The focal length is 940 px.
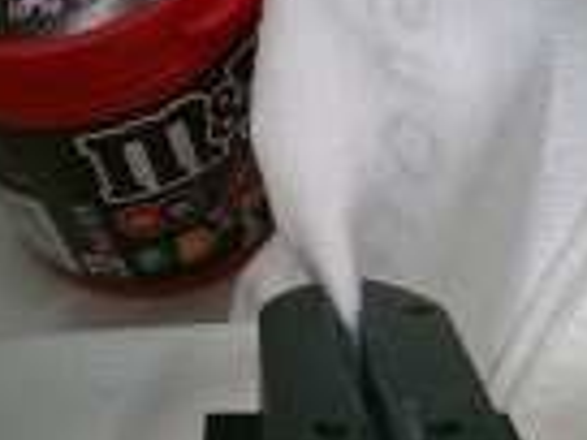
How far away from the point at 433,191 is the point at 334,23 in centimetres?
2.2

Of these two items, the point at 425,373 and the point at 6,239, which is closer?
the point at 425,373

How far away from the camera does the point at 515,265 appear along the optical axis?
12.1 centimetres

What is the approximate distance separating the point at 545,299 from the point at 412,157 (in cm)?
2.7

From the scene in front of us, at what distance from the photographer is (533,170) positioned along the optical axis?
12.4cm

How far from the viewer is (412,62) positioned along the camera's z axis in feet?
0.366

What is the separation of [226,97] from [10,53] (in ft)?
0.121

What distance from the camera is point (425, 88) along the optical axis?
112 mm

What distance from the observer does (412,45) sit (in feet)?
0.368

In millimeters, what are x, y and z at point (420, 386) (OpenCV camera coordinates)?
(11, 15, 83)

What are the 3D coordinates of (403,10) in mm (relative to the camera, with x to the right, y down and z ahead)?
(13, -24, 112)

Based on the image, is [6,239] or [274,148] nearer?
[274,148]

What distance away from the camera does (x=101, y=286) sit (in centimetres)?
18.9

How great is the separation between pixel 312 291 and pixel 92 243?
81 mm

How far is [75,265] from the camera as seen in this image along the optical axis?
0.602 ft

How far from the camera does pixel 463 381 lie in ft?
0.274

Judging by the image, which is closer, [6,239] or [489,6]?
[489,6]

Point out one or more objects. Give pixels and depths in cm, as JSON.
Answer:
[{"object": "round can", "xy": [75, 32], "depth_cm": 13.5}]
